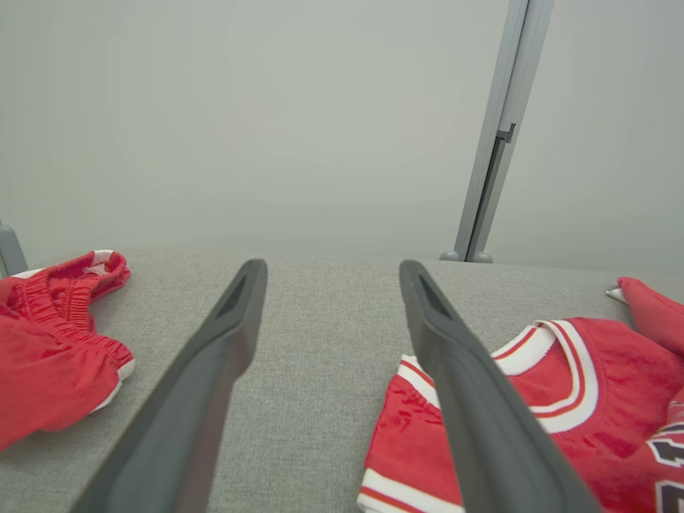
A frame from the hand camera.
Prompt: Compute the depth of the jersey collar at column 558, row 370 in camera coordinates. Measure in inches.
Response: 10.0 in.

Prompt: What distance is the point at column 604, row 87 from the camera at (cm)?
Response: 57.5 cm.

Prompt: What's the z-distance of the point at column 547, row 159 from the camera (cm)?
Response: 63.7 cm.

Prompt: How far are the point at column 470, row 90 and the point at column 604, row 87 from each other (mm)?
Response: 232 mm.

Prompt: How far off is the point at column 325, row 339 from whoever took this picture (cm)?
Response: 28.1 cm.

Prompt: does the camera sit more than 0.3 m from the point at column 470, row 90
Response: Yes.

